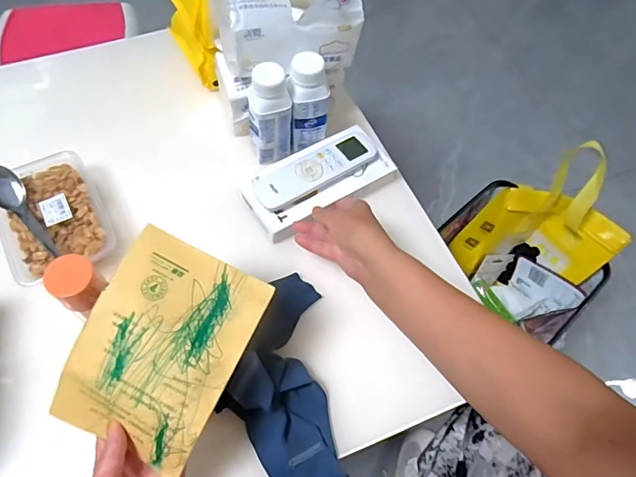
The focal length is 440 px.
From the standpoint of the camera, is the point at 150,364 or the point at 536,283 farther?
the point at 536,283

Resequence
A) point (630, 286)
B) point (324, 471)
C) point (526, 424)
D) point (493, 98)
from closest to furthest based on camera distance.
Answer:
point (526, 424) → point (324, 471) → point (630, 286) → point (493, 98)

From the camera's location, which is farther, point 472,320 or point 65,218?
point 65,218

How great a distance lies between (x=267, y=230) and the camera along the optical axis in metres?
0.55

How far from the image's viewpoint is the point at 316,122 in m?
0.58

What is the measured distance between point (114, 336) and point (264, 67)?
33.5cm

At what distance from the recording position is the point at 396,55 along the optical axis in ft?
4.38

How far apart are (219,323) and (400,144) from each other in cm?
95.5

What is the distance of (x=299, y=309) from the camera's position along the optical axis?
514mm

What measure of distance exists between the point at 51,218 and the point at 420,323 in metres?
0.43

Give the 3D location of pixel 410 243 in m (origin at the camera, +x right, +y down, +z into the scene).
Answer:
(0.115, 0.007, 0.572)

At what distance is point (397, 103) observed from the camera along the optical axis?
1.26m

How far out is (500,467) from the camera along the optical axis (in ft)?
1.61

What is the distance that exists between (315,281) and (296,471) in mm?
207

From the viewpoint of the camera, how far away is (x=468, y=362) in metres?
0.36

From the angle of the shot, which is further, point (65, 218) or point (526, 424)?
point (65, 218)

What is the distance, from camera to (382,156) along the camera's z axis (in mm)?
607

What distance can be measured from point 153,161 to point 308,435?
1.425 feet

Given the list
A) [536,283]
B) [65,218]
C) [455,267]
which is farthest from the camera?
[536,283]

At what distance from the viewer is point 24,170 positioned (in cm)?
53.4

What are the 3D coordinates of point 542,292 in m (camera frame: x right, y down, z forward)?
(0.377, 0.092, 0.774)

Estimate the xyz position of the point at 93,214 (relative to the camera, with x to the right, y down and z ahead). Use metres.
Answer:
(-0.272, -0.030, 0.522)

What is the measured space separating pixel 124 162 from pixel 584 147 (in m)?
0.66
